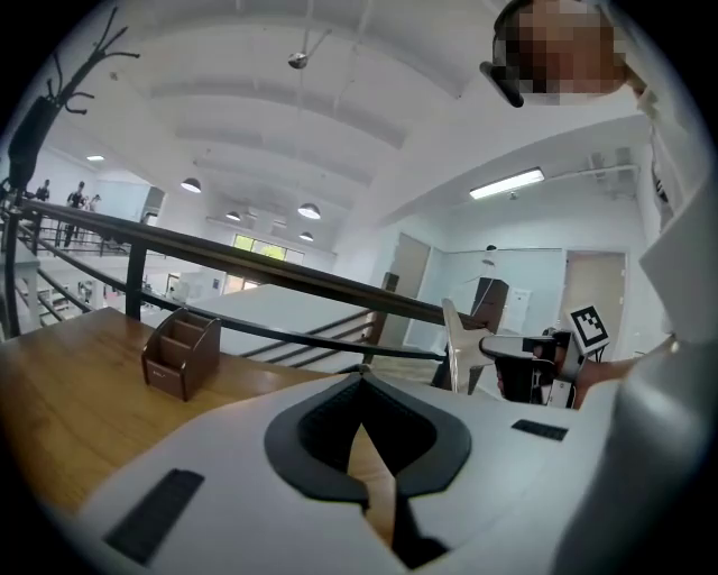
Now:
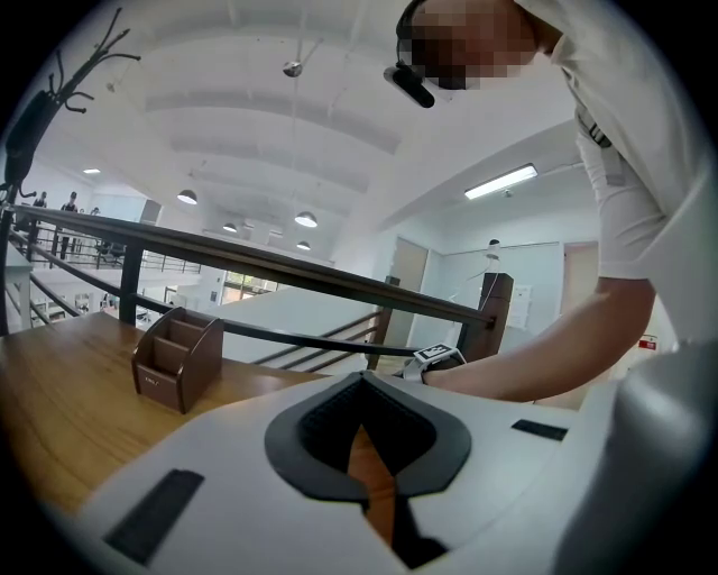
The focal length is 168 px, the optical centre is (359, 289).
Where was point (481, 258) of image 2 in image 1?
[479, 262]
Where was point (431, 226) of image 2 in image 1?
[434, 223]
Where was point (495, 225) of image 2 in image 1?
[498, 226]
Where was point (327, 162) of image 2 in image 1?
[332, 154]
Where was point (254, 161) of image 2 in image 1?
[258, 150]
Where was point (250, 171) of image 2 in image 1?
[255, 160]
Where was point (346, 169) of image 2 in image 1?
[351, 161]
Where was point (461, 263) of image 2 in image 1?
[462, 262]
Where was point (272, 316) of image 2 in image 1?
[271, 307]
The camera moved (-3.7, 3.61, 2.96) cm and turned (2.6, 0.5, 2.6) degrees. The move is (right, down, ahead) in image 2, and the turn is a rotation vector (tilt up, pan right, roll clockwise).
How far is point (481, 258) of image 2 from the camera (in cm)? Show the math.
Match in image 1: (479, 262)
Lens distortion: too large to triangulate
Estimated depth ≈ 282.6 cm
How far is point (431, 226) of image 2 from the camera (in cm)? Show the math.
Match in image 1: (434, 223)
Lens distortion: small
Corrected for the turn = (434, 223) rotated by (-2.6, -0.5, -2.6) degrees = (428, 229)
Disparity in x = 428 − 431 = -3 px, too small to triangulate
Estimated depth ≈ 359.9 cm
